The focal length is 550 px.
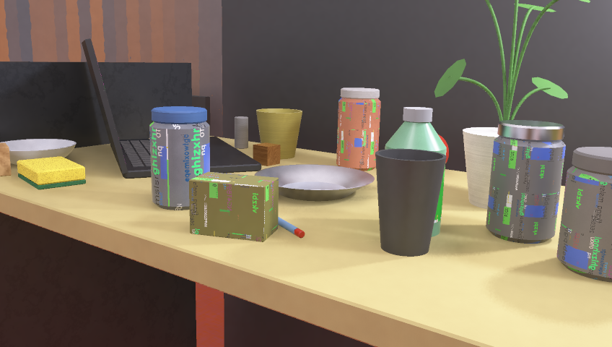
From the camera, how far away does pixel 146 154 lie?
0.943 m

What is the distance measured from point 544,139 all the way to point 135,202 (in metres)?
0.476

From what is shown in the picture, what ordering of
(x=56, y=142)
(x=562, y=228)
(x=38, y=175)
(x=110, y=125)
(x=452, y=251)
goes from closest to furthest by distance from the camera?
(x=562, y=228) → (x=452, y=251) → (x=38, y=175) → (x=110, y=125) → (x=56, y=142)

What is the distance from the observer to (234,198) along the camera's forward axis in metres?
0.553

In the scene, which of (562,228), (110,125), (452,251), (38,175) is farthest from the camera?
(110,125)

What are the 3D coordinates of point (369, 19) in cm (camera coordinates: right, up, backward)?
(12.7, 30.9, -111.6)

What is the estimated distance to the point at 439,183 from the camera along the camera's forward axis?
0.514 m

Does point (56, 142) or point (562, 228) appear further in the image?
point (56, 142)

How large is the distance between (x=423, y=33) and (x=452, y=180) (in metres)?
0.337

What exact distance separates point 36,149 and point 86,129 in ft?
0.459

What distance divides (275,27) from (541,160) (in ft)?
2.737

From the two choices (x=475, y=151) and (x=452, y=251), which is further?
(x=475, y=151)

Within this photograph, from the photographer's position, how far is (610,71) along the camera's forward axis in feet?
2.897

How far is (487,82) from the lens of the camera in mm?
998

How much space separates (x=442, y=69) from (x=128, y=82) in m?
0.634

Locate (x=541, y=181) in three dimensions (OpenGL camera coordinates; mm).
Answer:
(234, -8, -549)

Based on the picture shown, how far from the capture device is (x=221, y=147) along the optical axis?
1.041 meters

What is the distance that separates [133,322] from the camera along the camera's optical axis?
1247 mm

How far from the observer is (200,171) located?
2.159 feet

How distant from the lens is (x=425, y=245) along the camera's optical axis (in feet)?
1.729

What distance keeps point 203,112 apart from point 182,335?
88.9 cm

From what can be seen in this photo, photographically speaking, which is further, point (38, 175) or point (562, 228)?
point (38, 175)

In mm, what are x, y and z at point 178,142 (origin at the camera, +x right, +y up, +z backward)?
(-146, 36, -637)
